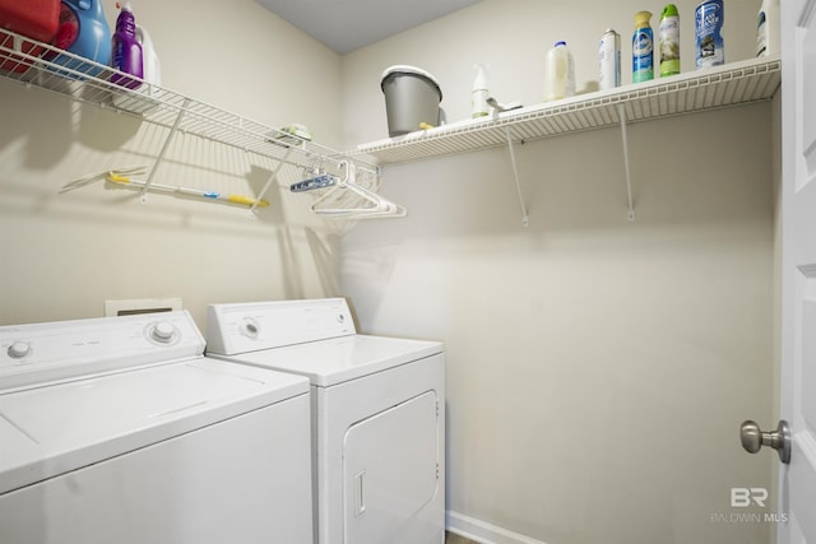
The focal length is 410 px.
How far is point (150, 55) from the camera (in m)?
1.348
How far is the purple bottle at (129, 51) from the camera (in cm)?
127.1
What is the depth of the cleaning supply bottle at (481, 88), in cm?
169.9
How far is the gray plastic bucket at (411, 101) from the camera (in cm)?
179.8
